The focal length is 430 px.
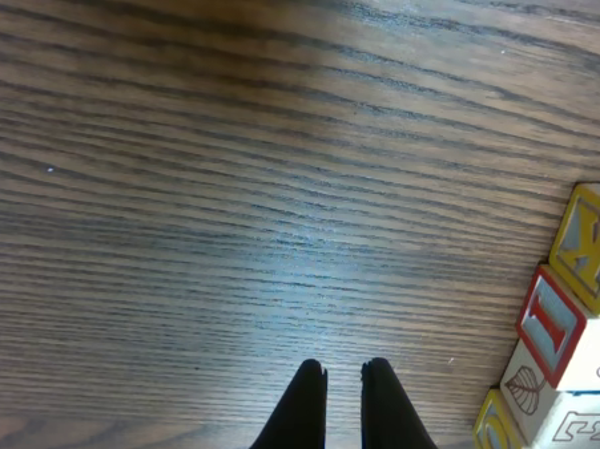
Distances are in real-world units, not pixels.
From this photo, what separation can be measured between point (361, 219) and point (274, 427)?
7.6cm

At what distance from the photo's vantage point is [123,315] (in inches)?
5.87

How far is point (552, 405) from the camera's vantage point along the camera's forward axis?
0.13 m

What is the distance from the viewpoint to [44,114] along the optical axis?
0.384 feet

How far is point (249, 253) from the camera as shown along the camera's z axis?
0.14 metres

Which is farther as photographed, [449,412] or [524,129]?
[449,412]

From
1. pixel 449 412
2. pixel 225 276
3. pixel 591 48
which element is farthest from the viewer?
pixel 449 412

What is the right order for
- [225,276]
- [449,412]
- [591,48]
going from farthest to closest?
[449,412] → [225,276] → [591,48]

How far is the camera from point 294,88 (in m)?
0.11

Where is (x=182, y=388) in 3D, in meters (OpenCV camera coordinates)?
(-0.044, 0.062, 0.166)

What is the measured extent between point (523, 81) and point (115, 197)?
0.386ft

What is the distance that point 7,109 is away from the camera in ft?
0.38

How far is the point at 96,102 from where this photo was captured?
11.6cm

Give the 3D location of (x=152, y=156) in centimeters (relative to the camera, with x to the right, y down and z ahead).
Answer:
(-4.0, -1.9, 12.2)

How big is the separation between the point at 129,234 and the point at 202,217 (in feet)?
0.07

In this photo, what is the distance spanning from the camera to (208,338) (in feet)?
0.50

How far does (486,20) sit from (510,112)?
25 mm

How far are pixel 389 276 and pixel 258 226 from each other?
0.151 ft

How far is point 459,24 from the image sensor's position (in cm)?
10.5

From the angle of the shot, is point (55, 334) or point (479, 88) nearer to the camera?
point (479, 88)

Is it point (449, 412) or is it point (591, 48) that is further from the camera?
point (449, 412)

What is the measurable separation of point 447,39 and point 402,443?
9.4 cm

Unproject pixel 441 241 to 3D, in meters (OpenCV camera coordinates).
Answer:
(0.045, 0.005, 0.135)
